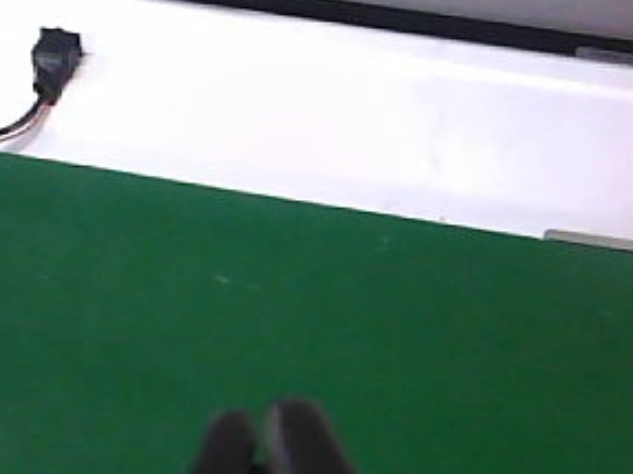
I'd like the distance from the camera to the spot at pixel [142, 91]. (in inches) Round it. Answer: 21 in.
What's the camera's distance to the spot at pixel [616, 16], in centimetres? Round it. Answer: 54 cm.
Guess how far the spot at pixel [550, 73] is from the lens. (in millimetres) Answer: 546 mm.
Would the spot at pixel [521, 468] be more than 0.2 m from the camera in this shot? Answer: Yes.
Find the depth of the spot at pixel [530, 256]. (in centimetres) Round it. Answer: 39 cm.
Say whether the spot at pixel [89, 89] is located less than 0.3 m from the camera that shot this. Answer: No.
